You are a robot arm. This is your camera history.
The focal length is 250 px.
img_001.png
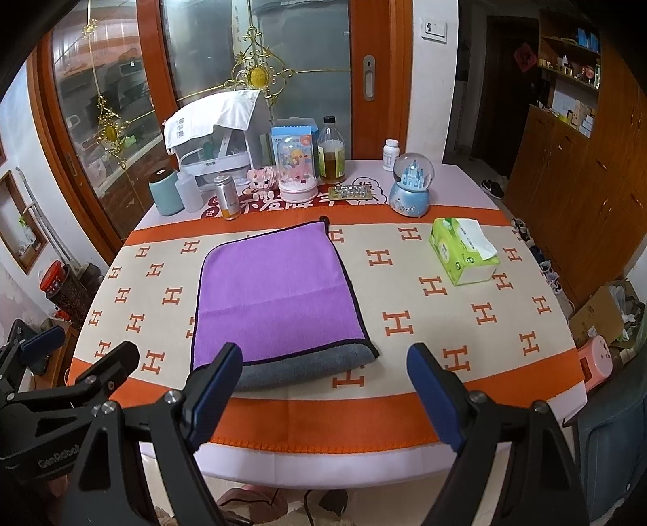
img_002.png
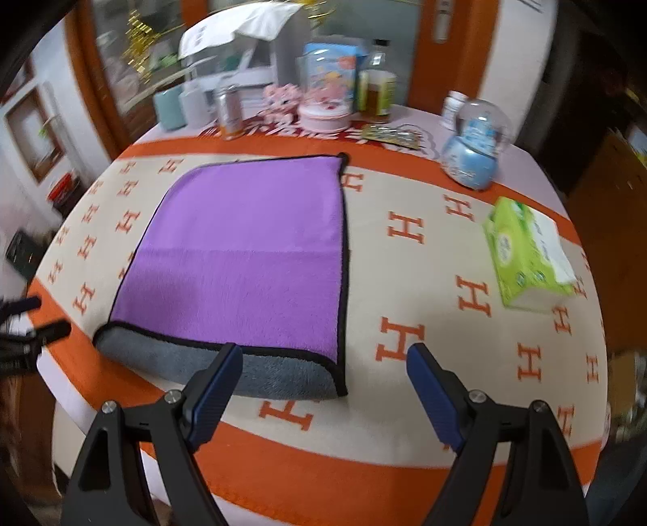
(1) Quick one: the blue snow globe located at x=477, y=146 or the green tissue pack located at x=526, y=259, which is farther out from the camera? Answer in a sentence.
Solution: The blue snow globe, it's more distant.
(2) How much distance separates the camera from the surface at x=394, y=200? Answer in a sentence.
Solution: The depth is 0.323 m.
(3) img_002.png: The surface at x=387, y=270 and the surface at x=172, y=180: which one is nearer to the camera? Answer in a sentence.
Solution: The surface at x=387, y=270 is in front.
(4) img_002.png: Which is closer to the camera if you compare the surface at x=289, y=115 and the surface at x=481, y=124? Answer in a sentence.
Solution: The surface at x=481, y=124 is nearer.
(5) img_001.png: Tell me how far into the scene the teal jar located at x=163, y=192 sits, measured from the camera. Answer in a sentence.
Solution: That's 0.585 m.
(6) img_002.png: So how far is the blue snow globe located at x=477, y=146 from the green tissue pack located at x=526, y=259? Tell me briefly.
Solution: ~0.206 m
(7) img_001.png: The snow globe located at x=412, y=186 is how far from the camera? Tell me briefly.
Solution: About 0.522 m.
